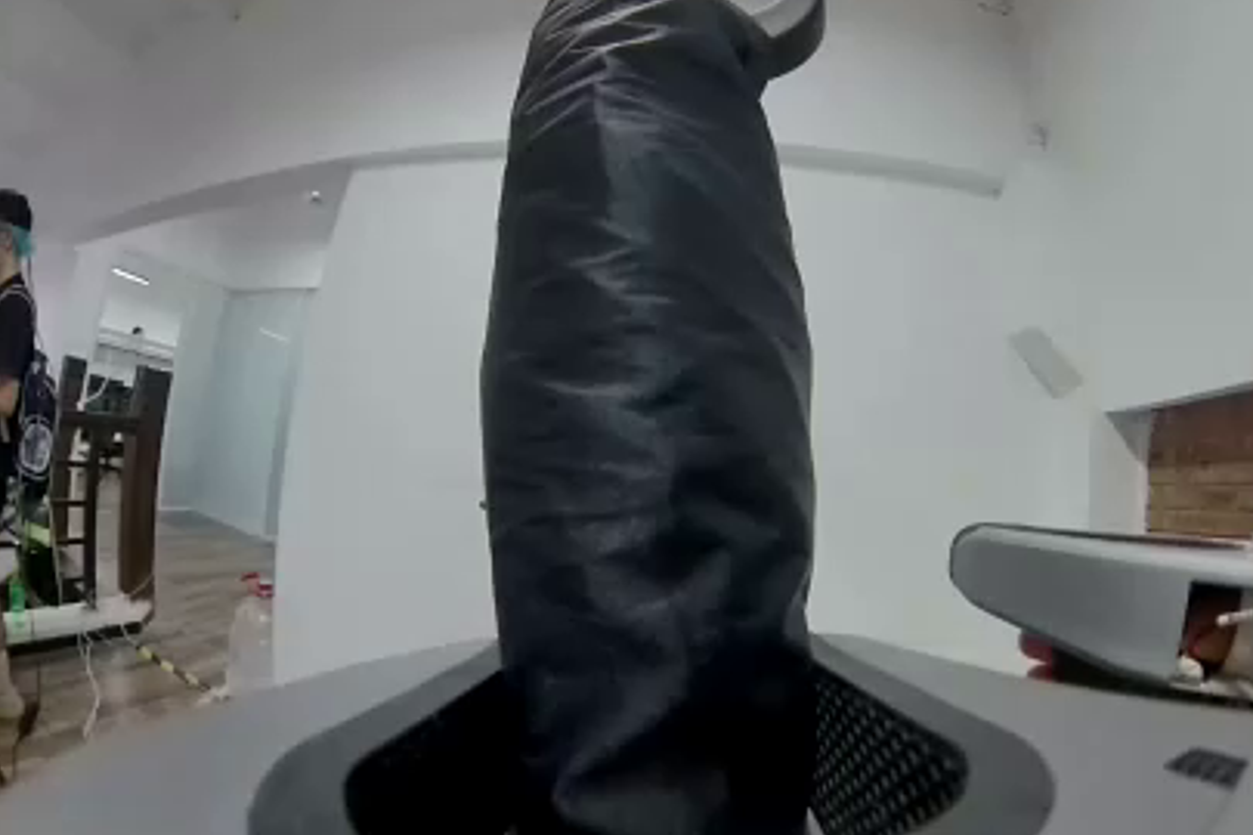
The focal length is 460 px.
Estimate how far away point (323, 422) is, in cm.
149.0
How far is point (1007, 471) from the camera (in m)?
1.182
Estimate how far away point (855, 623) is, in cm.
116.3
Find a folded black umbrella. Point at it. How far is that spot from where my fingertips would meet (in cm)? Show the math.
Where the fingertips would meet: pixel (688, 613), depth ≈ 11.0 cm
Folded black umbrella: pixel (638, 533), depth ≈ 7.4 cm
Forward = object depth − fingertip depth = 7.4 − 11.0 = -3.6 cm
Right of the fingertips ≈ -1.1 cm
Down from the fingertips ≈ -3.1 cm
Straight-line distance = √(forward² + right² + down²) = √((-3.6)² + (-1.1)² + (-3.1)²) = 4.9 cm
